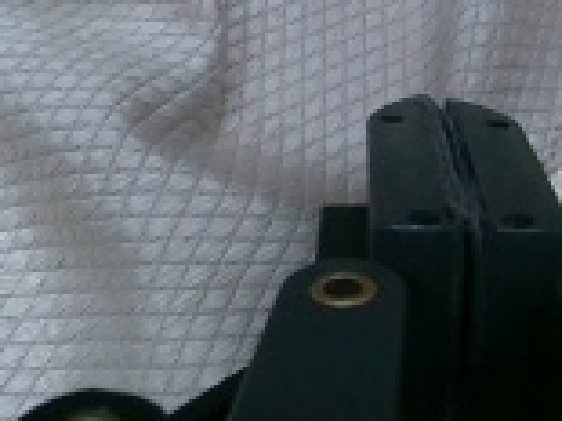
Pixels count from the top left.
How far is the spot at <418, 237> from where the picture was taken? Looking through the camera, the spot at <418, 237> is about 7.6 centimetres away.
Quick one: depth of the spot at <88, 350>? The distance between the lens and the spot at <88, 350> is 9.3 centimetres.
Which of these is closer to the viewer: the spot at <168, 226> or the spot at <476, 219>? In the comparison between the spot at <168, 226> and the spot at <476, 219>, the closer to the camera is the spot at <476, 219>.
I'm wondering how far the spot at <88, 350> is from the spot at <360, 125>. A string stretched from the spot at <360, 125> to the spot at <88, 350> would measure 4.1 centimetres.
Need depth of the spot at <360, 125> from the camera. The camera is separated from the spot at <360, 125> by 9.9 centimetres.
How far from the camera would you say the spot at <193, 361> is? In camera coordinates, the spot at <193, 361> has a depth of 9.3 centimetres.
